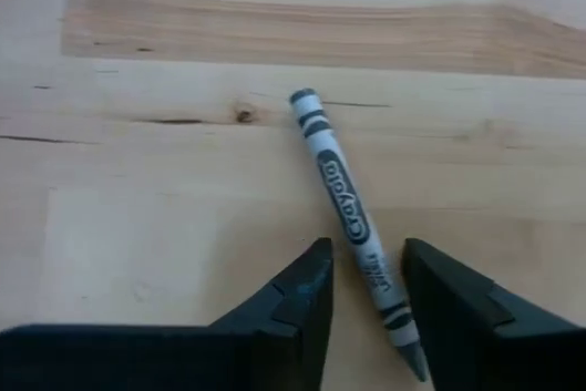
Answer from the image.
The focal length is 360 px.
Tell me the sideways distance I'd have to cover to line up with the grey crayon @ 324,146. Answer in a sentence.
The horizontal offset in the image from the tool tip to the grey crayon @ 324,146 is 1.5 cm to the left.
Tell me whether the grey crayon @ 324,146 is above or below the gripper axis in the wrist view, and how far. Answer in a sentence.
Looking through the wrist camera, the vertical separation between the gripper's forward line and the grey crayon @ 324,146 is 3.4 cm up.
